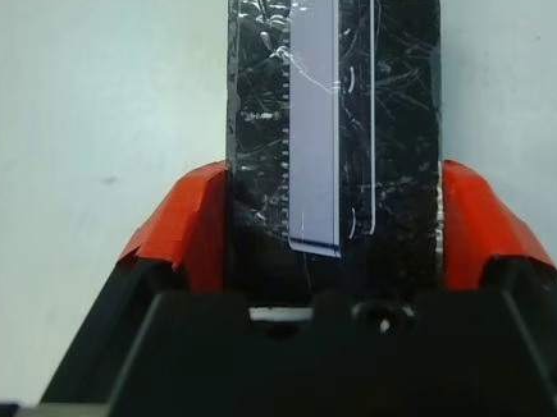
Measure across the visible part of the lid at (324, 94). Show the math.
Physical span ≈ 5.9 cm
Opposite edges: (229, 94), (439, 94)
Apparent span = 439 − 229 = 210 px
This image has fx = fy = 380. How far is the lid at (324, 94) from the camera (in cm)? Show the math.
Distance = focal length × physical span / apparent span = 380 × 5.9 / 210 = 10.7 cm
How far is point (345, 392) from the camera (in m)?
0.05
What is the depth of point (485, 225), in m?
0.09
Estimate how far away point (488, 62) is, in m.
0.14
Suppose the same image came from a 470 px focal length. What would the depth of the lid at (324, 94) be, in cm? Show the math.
Distance = focal length × physical span / apparent span = 470 × 5.9 / 210 = 13.2 cm
